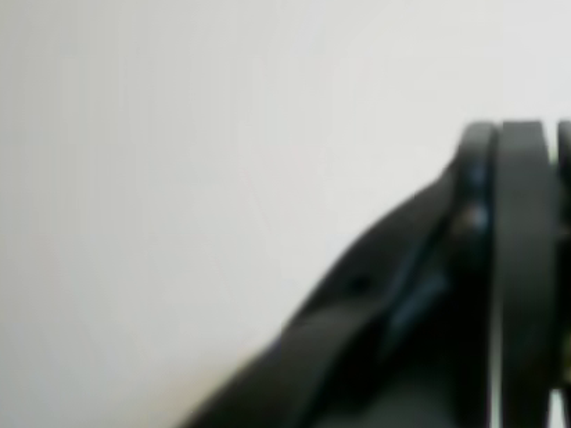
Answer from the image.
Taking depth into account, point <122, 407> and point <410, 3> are 134 mm apart.
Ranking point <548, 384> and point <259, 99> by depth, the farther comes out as point <259, 99>.
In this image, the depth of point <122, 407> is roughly 223 mm.
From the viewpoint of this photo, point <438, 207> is 99 mm away.
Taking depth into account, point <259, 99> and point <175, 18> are 38 mm apart.
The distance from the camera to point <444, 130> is 198 mm.
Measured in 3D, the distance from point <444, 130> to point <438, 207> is 103 mm.
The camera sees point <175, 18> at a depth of 238 mm.
